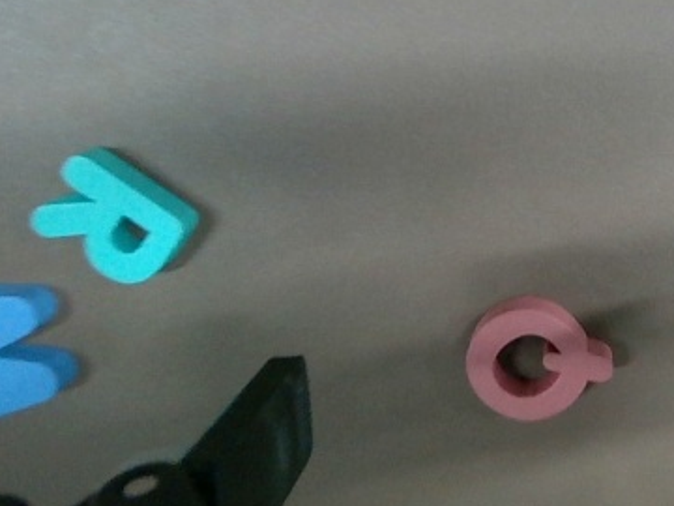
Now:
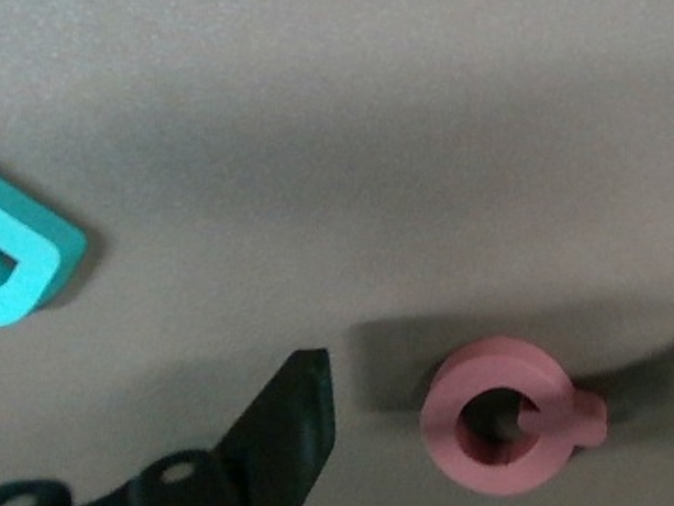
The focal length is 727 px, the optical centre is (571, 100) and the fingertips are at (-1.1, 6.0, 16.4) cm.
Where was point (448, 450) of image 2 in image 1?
[487, 385]
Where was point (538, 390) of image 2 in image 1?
[559, 337]
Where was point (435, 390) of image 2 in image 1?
[477, 337]
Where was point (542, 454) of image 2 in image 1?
[562, 387]
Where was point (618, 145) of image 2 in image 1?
[626, 124]
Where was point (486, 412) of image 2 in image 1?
[519, 351]
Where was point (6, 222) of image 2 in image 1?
[139, 200]
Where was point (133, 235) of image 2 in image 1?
[235, 211]
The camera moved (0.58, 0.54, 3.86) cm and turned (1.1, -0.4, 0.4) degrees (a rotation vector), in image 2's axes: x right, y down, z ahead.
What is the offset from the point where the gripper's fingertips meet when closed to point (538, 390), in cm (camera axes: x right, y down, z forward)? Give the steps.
Same point in image 1: (559, 337)
Lens distortion: small
Corrected for the turn = (559, 337) rotated by (-1.1, 0.4, -0.4) degrees = (566, 353)
Disparity in y = 353 - 390 = -37 px
Pixels from centre = 353 - 100 = 253 px
Depth = (focal length × move down - pixels from centre × move ahead) / disparity = (727 × 0.54 - 253 × 3.86) / (-37) = (392.58 - 976.58) / (-37) = -584 / (-37) = 15.8 cm
Right of the camera = (x - centre x) × depth / focal length = (538 - 571) × 15.8 / 727 = -0.7 cm
Down from the camera = (y - centre y) × depth / focal length = (390 - 100) × 15.8 / 727 = 6.3 cm
Offset = (right, down, depth) - fingertips = (-0.7, 6.3, 15.8) - (-1.1, 6.0, 16.4) = (0.4, 0.3, -0.6) cm
Is that point where the fingertips would close? yes
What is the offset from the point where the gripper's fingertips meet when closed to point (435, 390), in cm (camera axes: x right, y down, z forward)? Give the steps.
Same point in image 1: (477, 337)
Lens distortion: small
Corrected for the turn = (477, 337) rotated by (-1.1, 0.4, -0.4) degrees = (483, 353)
Disparity in x = 483 - 435 = 48 px
Pixels from centre = 483 - 571 = -88 px
Depth = (focal length × move right - pixels from centre × move ahead) / disparity = (727 × 0.58 - (-88) × 3.86) / 48 = (421.66 - (-339.68)) / 48 = 761.34 / 48 = 15.9 cm
Right of the camera = (x - centre x) × depth / focal length = (435 - 571) × 15.9 / 727 = -3.0 cm
Down from the camera = (y - centre y) × depth / focal length = (390 - 100) × 15.9 / 727 = 6.3 cm
Offset = (right, down, depth) - fingertips = (-3.0, 6.3, 15.9) - (-1.1, 6.0, 16.4) = (-1.9, 0.3, -0.5) cm
Is that point where the fingertips would close? yes
